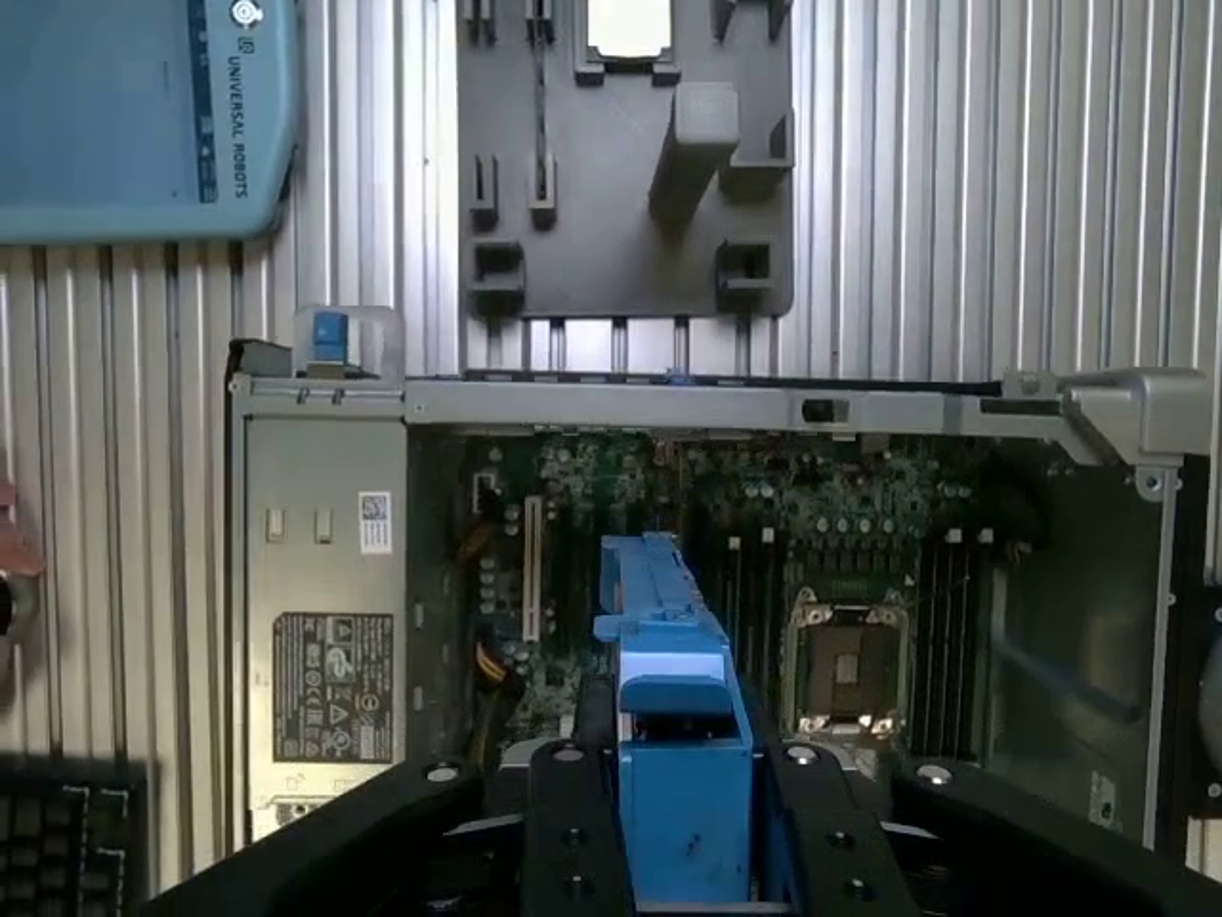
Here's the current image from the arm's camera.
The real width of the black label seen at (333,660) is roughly 5 cm.
